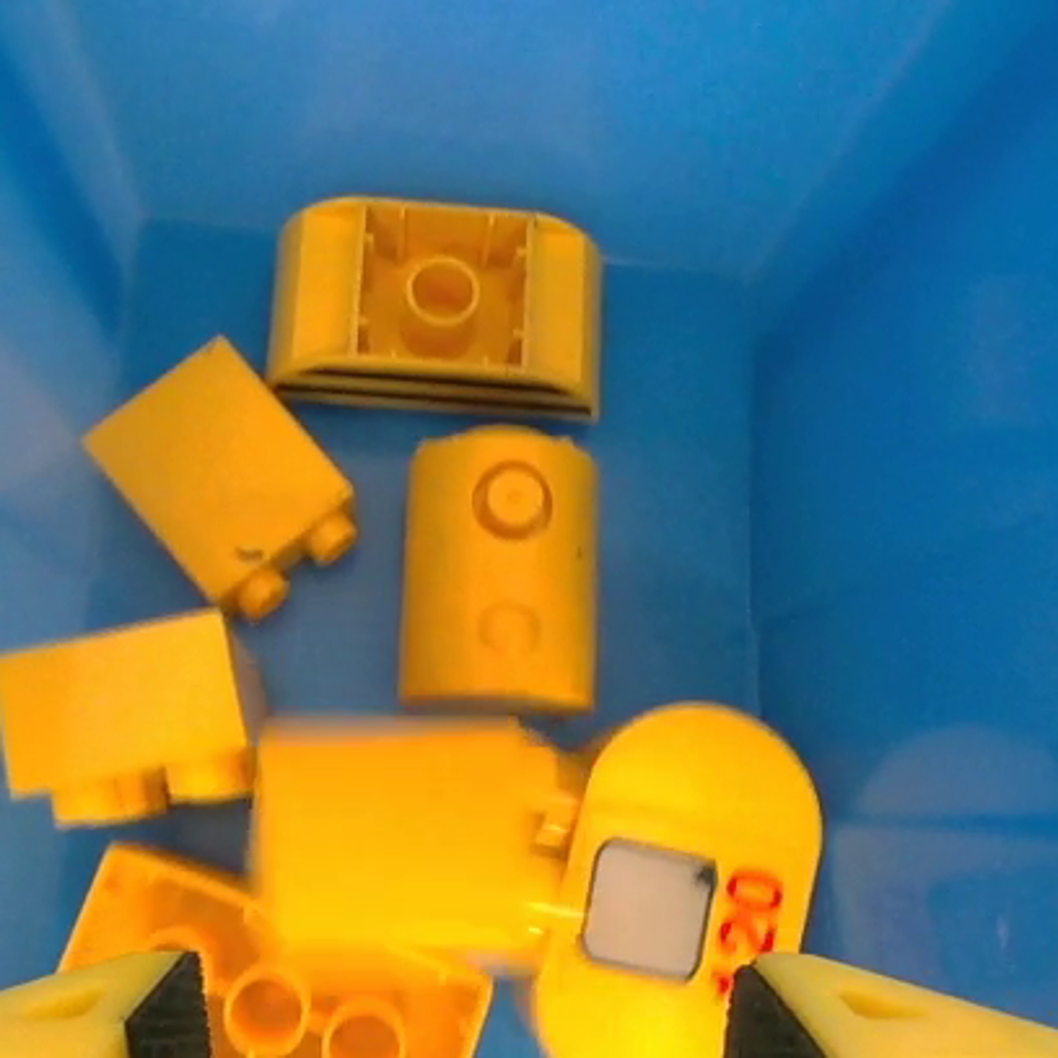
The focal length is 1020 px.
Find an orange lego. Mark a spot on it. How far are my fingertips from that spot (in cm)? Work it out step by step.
Where the fingertips would meet: at (467, 1002), depth ≈ 9.4 cm
Orange lego: at (130, 724), depth ≈ 14.2 cm
Ahead = object depth - fingertip depth = 14.2 - 9.4 = 4.8 cm
Right of the fingertips ≈ -4.6 cm
Down from the fingertips ≈ -2.1 cm
Distance = √(ahead² + right² + down²) = √(4.8² + (-4.6)² + (-2.1)²) = 7.0 cm
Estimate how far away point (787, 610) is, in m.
0.18
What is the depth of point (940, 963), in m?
0.13
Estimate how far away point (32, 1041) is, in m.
0.07
